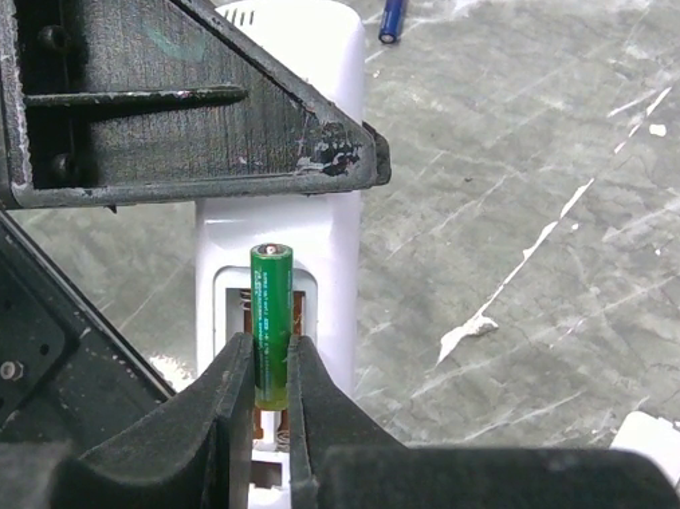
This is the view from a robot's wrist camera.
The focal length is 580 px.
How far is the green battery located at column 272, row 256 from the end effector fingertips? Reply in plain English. The distance separating the green battery located at column 272, row 256 from the fingertips is 2.6 cm.
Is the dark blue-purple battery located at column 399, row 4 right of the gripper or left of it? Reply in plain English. The dark blue-purple battery located at column 399, row 4 is positioned to the gripper's right.
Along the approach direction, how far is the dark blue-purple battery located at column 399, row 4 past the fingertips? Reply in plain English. Only counting the approach direction, the dark blue-purple battery located at column 399, row 4 is forward of the fingertip plane by 23.9 cm.
